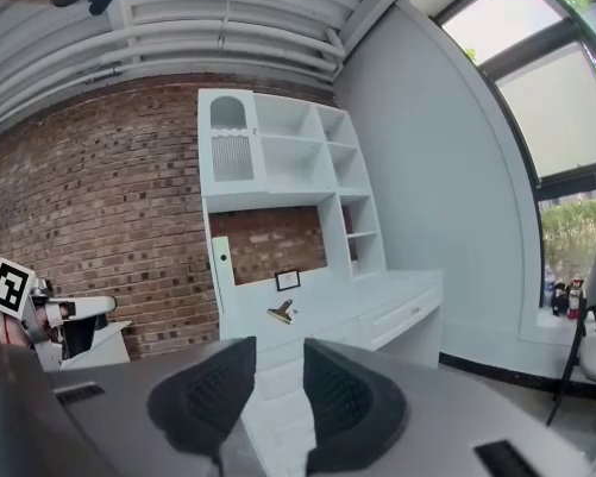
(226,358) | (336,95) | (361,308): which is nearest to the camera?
(226,358)

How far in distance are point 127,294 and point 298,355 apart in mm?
996

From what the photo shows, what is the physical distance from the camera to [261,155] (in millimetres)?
829

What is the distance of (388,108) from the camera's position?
3.874 feet

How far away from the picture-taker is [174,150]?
934mm

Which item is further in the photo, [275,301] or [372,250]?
[372,250]

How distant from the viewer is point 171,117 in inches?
37.28

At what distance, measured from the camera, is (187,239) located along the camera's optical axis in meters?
0.914

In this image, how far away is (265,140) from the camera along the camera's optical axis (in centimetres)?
91.2

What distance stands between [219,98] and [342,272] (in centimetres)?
121.4

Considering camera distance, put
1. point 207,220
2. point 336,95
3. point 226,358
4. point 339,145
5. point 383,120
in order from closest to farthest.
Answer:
1. point 226,358
2. point 207,220
3. point 339,145
4. point 383,120
5. point 336,95

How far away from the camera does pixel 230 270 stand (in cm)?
69.1

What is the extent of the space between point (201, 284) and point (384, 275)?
1061 mm

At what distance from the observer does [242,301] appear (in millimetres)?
865

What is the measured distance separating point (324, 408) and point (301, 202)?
3.569 ft

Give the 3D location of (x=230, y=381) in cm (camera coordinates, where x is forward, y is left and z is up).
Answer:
(7.9, 3.7, -8.0)

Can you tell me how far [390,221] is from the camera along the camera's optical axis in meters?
1.338

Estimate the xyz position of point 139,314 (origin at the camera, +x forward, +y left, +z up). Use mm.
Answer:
(732, 878, -419)

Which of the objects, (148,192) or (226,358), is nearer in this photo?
(226,358)

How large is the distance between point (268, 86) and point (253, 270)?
1551 millimetres

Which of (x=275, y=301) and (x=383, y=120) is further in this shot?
(x=383, y=120)

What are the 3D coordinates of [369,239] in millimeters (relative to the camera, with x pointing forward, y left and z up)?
(1174, -477, -5)

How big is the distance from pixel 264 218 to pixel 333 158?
2.163ft
